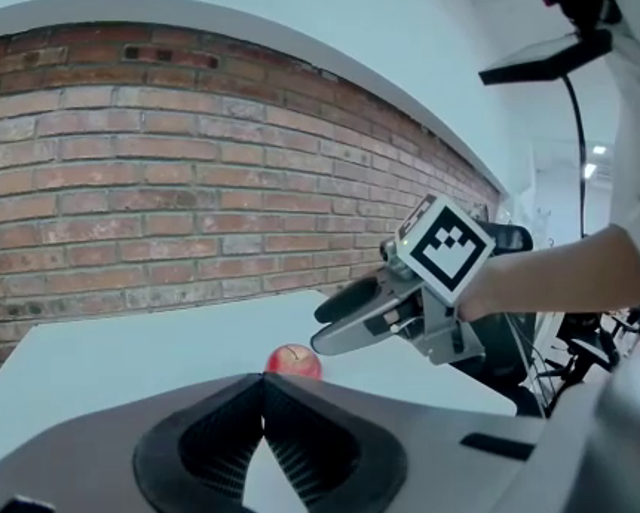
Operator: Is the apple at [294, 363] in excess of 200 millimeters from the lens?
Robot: yes
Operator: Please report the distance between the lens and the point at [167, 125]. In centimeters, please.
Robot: It's about 38.5 centimeters away.
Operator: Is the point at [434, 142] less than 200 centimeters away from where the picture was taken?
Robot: yes
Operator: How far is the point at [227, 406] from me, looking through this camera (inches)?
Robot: 2.9 inches.
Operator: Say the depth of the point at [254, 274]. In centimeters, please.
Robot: I'd estimate 60.3 centimeters.
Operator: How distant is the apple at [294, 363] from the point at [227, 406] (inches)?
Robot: I'd say 8.4 inches.
